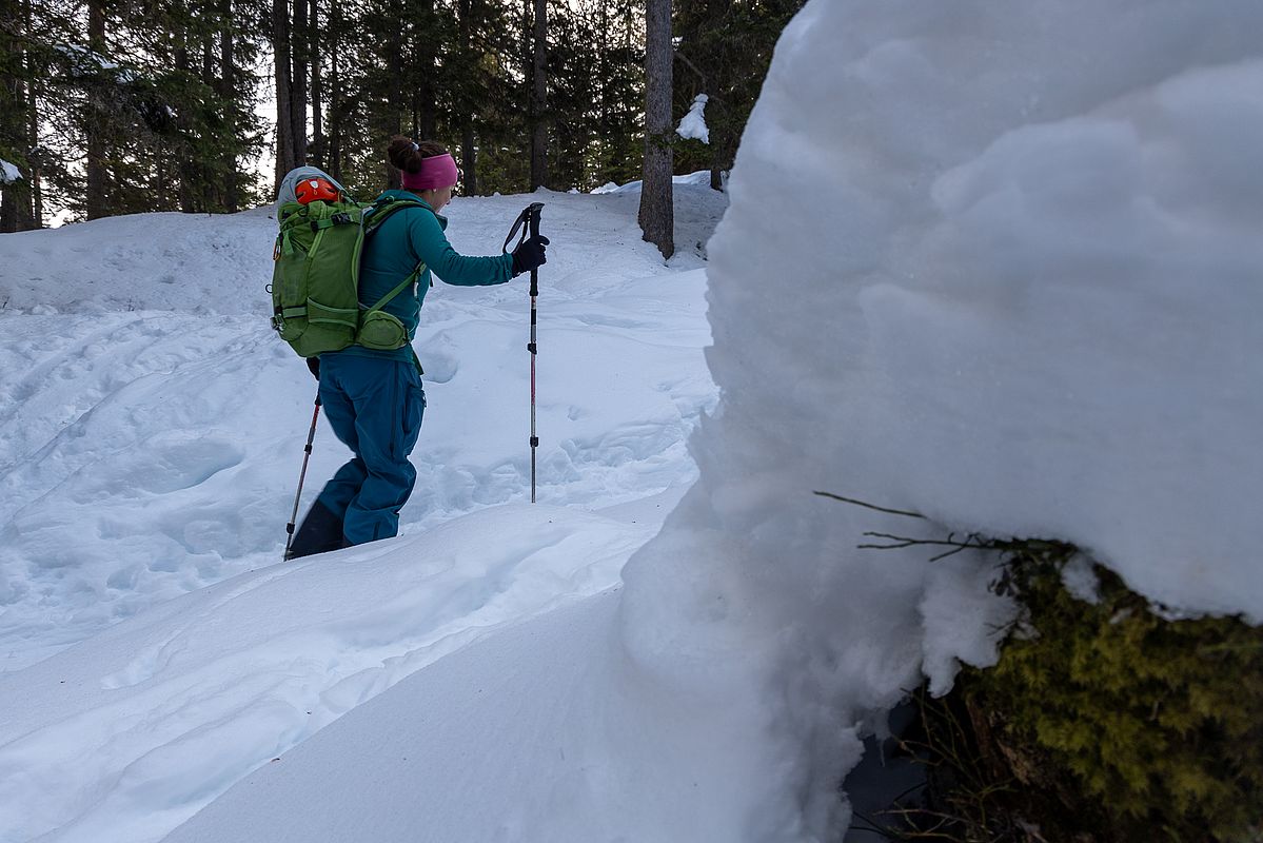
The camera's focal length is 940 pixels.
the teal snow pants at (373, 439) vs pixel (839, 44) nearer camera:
Pixel (839, 44).
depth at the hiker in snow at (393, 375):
3.6 metres.
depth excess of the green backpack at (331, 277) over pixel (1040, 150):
2.1 metres.
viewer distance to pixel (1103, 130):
1.3 metres.
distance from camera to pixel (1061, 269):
1.3 metres.
